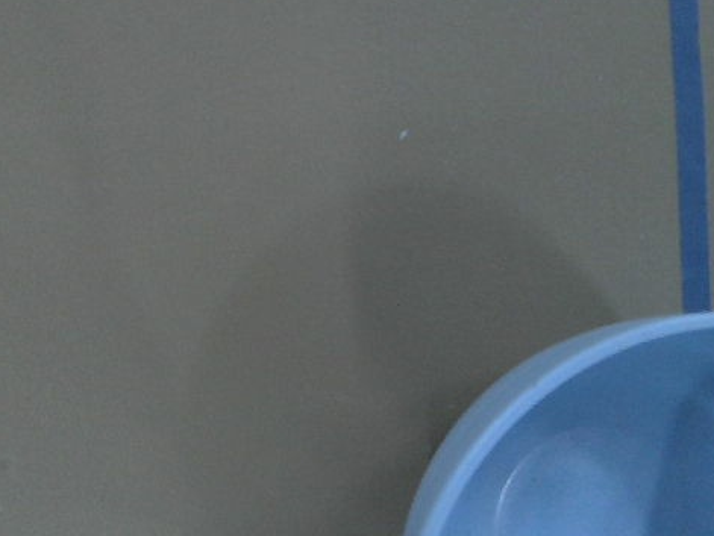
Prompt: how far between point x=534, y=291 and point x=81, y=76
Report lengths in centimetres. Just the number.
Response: 14.2

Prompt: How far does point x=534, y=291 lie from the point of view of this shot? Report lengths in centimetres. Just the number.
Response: 21.5

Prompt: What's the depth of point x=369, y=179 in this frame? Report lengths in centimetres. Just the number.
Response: 19.8

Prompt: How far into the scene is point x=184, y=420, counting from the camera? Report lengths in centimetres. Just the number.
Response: 19.4

